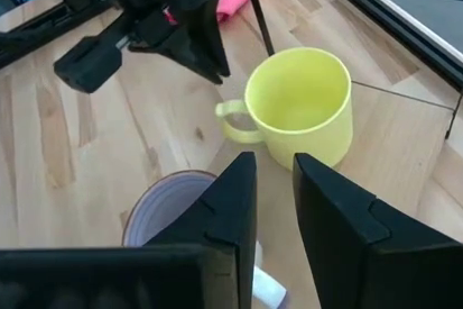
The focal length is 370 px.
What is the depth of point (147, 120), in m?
0.506
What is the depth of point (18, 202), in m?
0.484
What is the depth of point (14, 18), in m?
0.765
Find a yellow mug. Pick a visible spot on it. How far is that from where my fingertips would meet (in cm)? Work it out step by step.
Where the fingertips would meet: at (283, 168), depth ≈ 10.9 cm
Yellow mug: at (299, 107), depth ≈ 37.3 cm
Ahead = object depth − fingertip depth = 37.3 − 10.9 = 26.4 cm
Right of the fingertips ≈ 4.3 cm
Down from the fingertips ≈ -1.7 cm
Total distance = √(ahead² + right² + down²) = √(26.4² + 4.3² + (-1.7)²) = 26.8 cm
